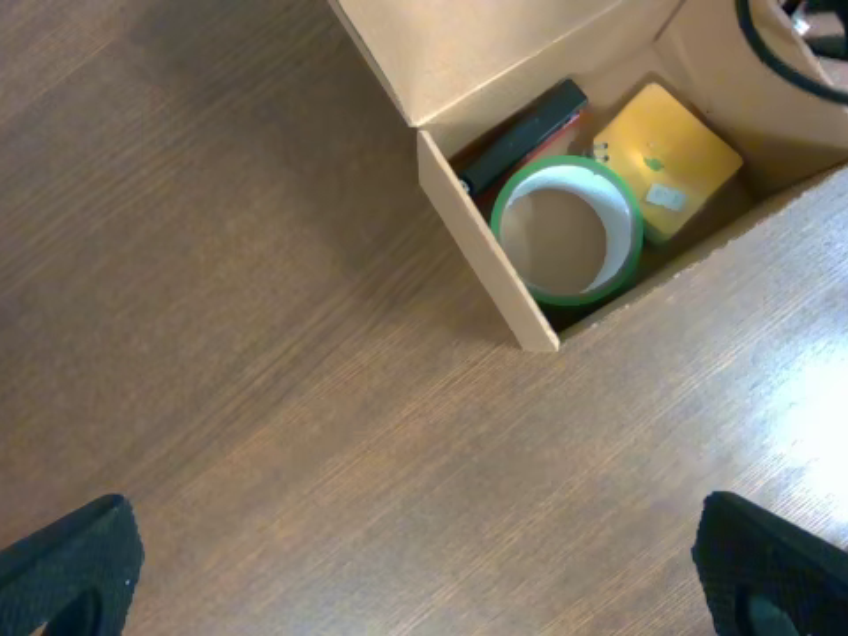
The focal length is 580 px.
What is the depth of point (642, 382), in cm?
38.3
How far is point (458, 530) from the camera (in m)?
0.38
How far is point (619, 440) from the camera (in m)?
0.38
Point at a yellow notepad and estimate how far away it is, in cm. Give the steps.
Location: (658, 147)
Opposite edges: (613, 120), (702, 205)
Size in the image = √((702 - 613)² + (205 - 120)²) = 123 px
True size ≈ 7.9 cm
Distance = focal length · true size / size in the image = 580 · 7.9 / 123 = 37.3 cm
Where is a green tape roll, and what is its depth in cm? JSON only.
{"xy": [571, 175], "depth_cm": 34.4}
